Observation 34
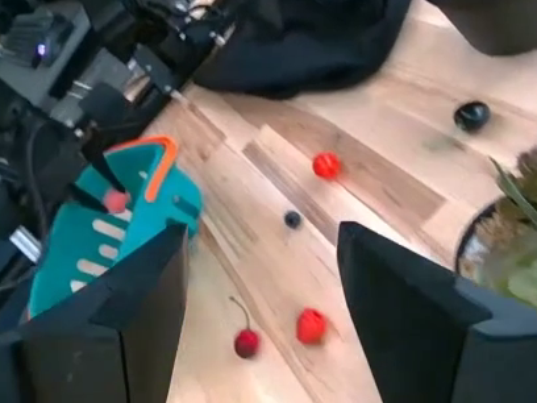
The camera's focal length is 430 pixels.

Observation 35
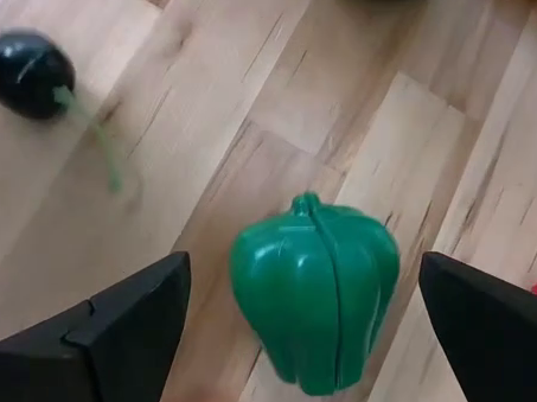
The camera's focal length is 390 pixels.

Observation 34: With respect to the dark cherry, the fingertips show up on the left side of the frame.
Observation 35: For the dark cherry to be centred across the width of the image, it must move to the right.
